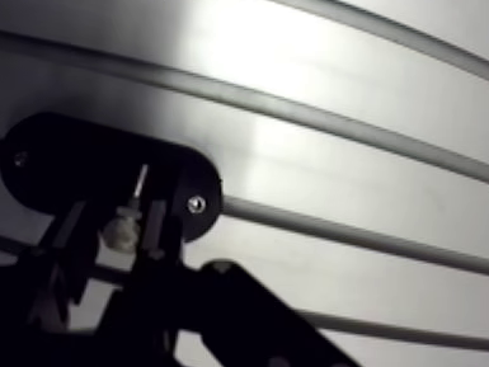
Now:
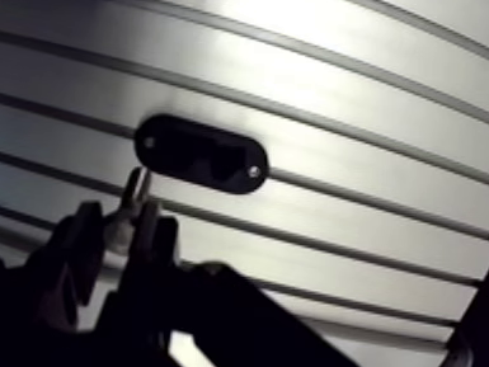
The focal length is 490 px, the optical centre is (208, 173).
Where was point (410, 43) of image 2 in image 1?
out of view
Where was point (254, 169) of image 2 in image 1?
[196, 201]
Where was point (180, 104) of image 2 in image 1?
[71, 95]
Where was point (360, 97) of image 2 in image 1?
[370, 72]
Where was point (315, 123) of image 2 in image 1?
[298, 120]
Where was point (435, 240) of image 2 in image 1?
[482, 294]
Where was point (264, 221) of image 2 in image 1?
hidden
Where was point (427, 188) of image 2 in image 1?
[474, 218]
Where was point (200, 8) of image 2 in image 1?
out of view
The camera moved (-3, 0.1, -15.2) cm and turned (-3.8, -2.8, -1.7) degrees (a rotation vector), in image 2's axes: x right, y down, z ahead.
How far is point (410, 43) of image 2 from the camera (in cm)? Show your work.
In image 1: out of view, so can't triangulate
Depth by eye ≈ 34.0 cm
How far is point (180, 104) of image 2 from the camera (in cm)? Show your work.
In image 1: (71, 95)
Lens distortion: too large to triangulate
Depth by eye ≈ 36.4 cm
